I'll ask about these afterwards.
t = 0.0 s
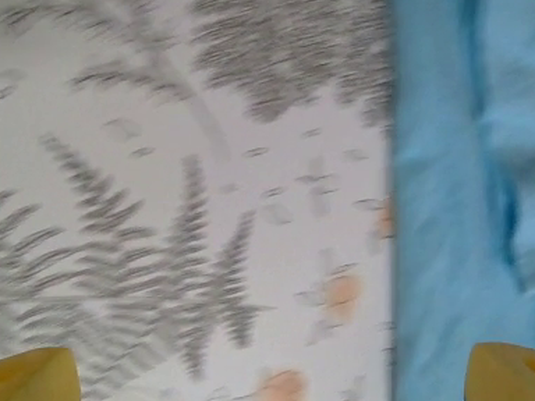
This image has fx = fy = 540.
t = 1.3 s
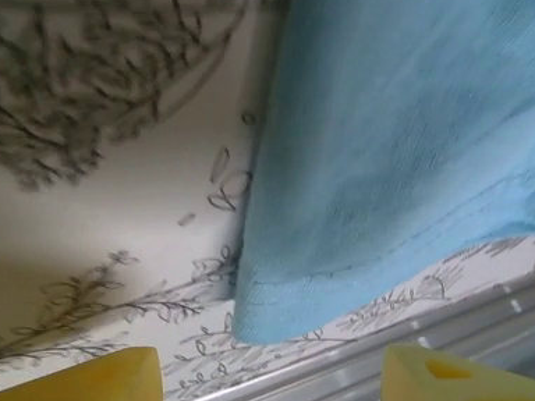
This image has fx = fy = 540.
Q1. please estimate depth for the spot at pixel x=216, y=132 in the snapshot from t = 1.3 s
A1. Roughly 3.1 inches from the viewpoint.

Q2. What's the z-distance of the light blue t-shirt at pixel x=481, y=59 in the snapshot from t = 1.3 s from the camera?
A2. That's 3.3 inches.

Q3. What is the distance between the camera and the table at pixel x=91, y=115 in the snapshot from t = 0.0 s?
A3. I'd estimate 6.3 inches.

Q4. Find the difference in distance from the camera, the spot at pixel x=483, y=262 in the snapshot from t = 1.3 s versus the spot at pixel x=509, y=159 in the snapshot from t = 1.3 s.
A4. Close to 3.1 inches.

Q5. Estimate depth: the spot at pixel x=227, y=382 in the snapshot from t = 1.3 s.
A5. Roughly 5.9 inches from the viewpoint.

